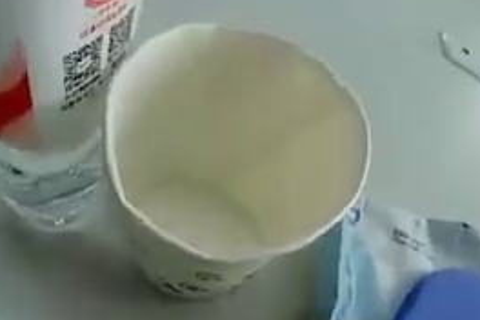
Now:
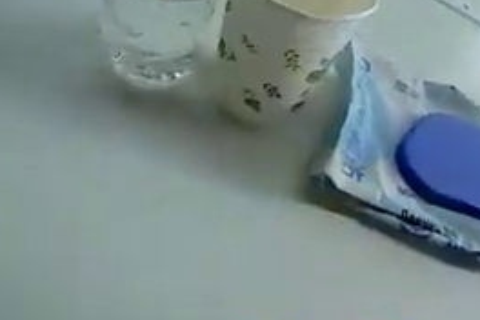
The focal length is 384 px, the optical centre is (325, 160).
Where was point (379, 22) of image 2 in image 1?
[380, 105]
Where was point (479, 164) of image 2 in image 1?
out of view
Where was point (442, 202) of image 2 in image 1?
out of view
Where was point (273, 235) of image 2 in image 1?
out of view
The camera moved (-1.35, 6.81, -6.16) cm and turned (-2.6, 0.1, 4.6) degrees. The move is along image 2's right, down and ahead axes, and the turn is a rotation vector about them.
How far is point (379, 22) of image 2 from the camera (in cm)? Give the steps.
In image 1: (380, 105)
Lens distortion: too large to triangulate
Depth: about 31.6 cm
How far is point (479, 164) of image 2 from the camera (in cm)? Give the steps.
In image 1: out of view, so can't triangulate
Depth: about 23.7 cm
